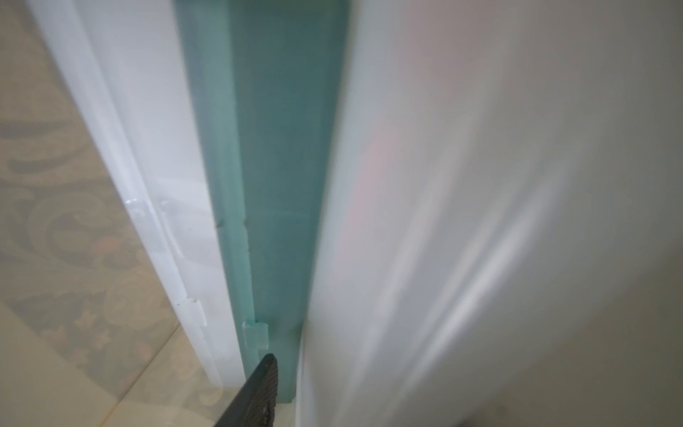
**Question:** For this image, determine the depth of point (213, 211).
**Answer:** 6 centimeters from the camera.

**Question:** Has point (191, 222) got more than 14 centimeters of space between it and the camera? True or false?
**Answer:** false

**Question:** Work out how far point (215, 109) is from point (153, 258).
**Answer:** Roughly 5 centimeters.

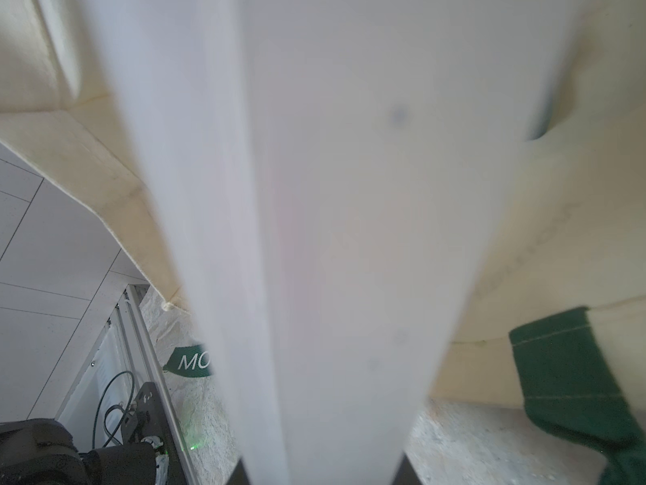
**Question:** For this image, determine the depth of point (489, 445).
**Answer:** 15 centimeters from the camera.

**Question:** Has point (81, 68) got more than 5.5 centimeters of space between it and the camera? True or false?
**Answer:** true

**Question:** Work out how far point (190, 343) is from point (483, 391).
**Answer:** Roughly 32 centimeters.

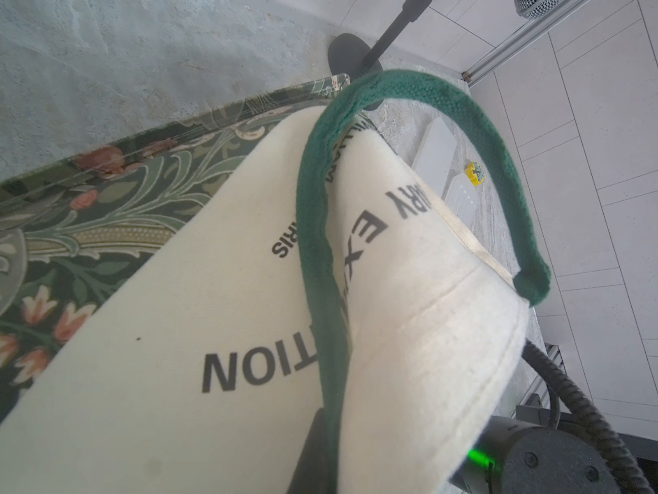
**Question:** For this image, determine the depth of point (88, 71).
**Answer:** 25 centimeters from the camera.

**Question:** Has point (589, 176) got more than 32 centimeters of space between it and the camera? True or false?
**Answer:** true

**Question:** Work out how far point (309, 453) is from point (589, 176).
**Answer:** Roughly 86 centimeters.

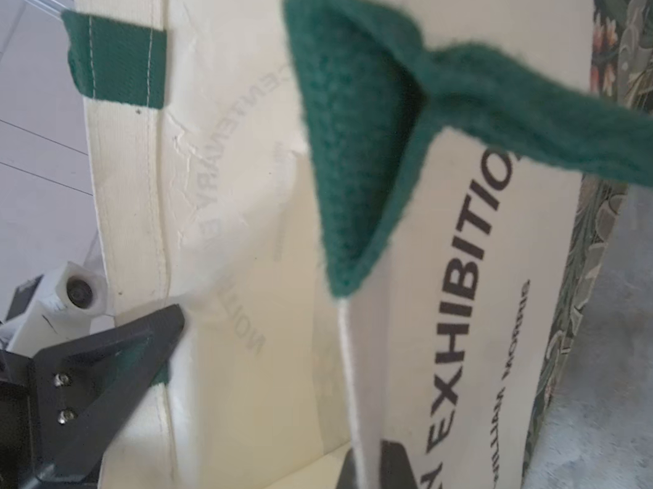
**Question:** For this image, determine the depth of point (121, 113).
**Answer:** 22 centimeters from the camera.

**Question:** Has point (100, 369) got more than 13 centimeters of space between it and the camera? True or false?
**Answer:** true

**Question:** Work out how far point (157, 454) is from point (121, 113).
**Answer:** Roughly 16 centimeters.

